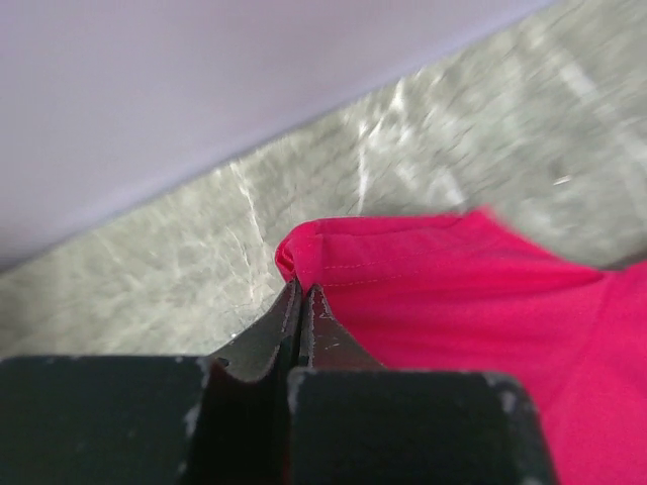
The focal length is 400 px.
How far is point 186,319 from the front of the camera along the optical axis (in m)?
0.213

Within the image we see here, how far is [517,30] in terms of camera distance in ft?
0.760

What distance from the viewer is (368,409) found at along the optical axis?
0.103 ft

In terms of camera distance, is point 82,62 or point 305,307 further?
point 82,62

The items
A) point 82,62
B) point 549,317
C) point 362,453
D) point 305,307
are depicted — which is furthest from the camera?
point 549,317

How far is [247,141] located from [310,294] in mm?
128

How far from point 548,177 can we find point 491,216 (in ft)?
0.132

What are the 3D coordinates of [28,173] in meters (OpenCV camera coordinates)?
(-0.155, -0.038, 0.207)

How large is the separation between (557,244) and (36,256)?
289 millimetres

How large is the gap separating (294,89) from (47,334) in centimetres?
19.4

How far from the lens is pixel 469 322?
8.39 inches

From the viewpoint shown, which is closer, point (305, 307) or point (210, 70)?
point (305, 307)

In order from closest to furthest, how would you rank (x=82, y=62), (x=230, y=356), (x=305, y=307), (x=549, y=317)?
(x=230, y=356), (x=305, y=307), (x=82, y=62), (x=549, y=317)

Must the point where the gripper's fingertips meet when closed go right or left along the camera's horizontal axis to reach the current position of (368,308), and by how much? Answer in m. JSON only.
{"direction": "right", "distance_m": 0.031}

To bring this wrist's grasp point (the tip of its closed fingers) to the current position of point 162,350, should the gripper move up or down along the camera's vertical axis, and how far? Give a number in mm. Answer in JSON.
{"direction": "down", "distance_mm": 39}

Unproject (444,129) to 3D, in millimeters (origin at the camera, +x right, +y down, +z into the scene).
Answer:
(70, -66, 224)

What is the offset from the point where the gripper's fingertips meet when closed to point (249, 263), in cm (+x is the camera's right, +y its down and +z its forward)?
(-3.4, -0.8, 6.7)

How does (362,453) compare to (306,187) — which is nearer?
(362,453)

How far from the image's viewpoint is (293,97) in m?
0.228

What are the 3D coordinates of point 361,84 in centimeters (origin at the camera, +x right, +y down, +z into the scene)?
(2.3, -9.3, 22.8)

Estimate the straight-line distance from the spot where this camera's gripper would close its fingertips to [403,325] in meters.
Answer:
0.086

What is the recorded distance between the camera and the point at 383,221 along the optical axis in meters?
0.215

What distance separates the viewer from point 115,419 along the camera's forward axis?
0.101 ft

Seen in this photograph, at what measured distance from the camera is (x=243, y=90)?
22.7 cm

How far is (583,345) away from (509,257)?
6.2 centimetres

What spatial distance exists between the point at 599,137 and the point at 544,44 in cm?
6.3

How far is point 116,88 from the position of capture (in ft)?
0.680
